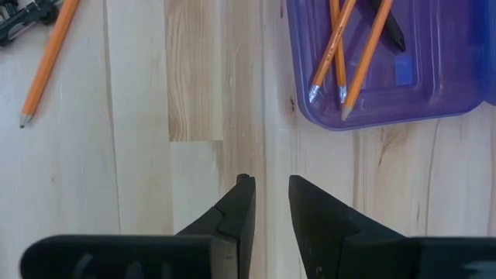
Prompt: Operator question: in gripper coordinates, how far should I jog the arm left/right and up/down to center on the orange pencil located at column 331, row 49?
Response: 54 mm right, 54 mm up.

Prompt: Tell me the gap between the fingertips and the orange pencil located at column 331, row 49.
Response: 138 mm.

